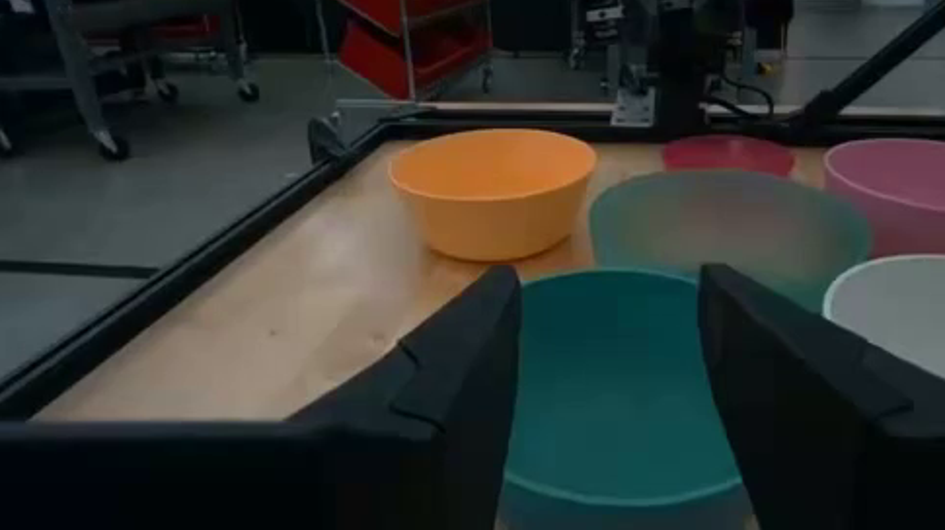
- What is the separation between the fingertips and the teal bowl at (x=612, y=394), in cm? Use a full sentence.
- The teal bowl at (x=612, y=394) sits 22 centimeters from the gripper's fingertips.
